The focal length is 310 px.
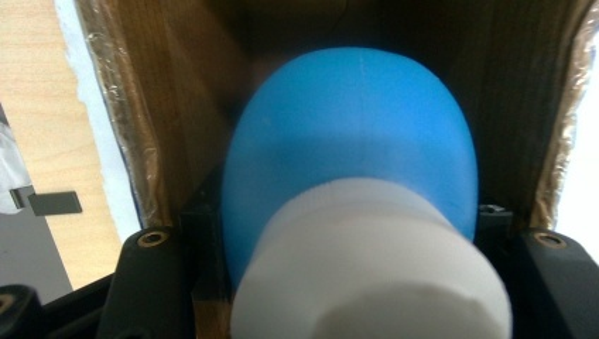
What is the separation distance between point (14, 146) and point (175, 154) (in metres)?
0.310

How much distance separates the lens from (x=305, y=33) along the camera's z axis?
20.9cm

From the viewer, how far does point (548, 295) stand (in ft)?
0.211

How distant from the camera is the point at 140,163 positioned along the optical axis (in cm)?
7.3

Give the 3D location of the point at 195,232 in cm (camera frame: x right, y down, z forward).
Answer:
(-2.9, 1.7, 8.6)

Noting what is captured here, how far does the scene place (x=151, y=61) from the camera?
77 mm

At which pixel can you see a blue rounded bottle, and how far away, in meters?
(353, 141), 0.076 meters

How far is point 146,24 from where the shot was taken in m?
0.075

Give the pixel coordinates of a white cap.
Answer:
[368,276]

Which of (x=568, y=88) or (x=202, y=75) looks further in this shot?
(x=202, y=75)

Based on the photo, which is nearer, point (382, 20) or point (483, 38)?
point (483, 38)

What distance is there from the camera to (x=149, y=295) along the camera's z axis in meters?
0.065

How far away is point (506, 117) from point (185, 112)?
0.307ft

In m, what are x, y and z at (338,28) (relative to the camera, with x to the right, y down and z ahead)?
(0.026, -0.096, 0.208)

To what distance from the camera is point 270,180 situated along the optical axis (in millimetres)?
81

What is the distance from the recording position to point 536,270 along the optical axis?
7.0 centimetres

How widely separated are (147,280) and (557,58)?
0.334ft

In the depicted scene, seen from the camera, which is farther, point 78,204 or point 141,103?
point 78,204
